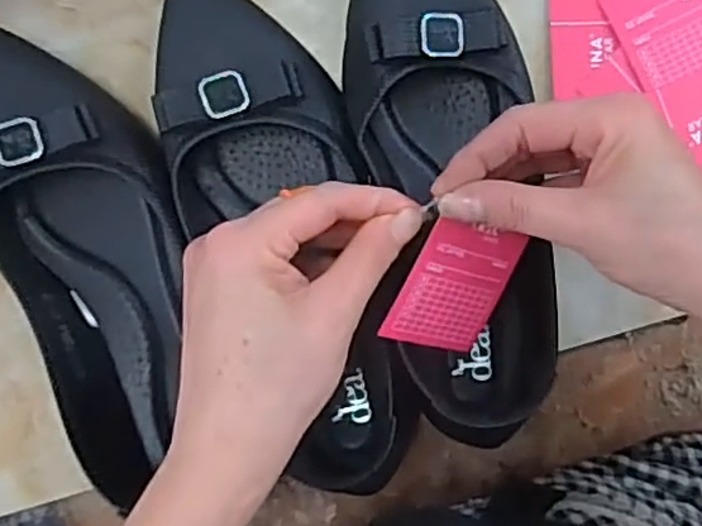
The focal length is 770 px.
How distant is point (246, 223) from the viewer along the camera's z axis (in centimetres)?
29.5

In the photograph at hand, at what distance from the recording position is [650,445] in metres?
0.45

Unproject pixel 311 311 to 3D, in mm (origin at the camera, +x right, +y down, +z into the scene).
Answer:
(-13, 18, 297)

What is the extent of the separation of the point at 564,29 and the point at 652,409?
20.8 centimetres

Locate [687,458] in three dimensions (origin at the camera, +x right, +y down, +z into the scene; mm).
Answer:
(209, 120, 457)

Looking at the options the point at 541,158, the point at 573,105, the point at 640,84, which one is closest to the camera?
the point at 573,105

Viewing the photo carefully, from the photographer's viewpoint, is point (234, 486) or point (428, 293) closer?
point (234, 486)

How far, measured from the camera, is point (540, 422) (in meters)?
0.40

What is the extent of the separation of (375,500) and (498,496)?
0.07 m

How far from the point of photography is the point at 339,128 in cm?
37.0

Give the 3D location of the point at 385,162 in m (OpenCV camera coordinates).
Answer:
(0.019, -0.050, 0.381)

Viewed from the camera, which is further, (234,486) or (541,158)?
(541,158)

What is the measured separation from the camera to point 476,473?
40.9 cm

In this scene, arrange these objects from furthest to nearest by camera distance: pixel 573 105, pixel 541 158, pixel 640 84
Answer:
pixel 640 84 > pixel 541 158 > pixel 573 105

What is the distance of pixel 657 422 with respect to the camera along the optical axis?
1.325 feet

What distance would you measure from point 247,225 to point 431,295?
88 mm

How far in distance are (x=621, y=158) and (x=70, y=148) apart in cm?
24.6

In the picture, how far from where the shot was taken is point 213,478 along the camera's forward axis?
0.28 meters

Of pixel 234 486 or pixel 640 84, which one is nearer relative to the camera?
pixel 234 486

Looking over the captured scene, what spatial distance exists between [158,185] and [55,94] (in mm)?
61

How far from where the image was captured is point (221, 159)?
0.39 meters

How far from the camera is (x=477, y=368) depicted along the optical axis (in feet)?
1.25

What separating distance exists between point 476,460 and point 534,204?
0.17 m
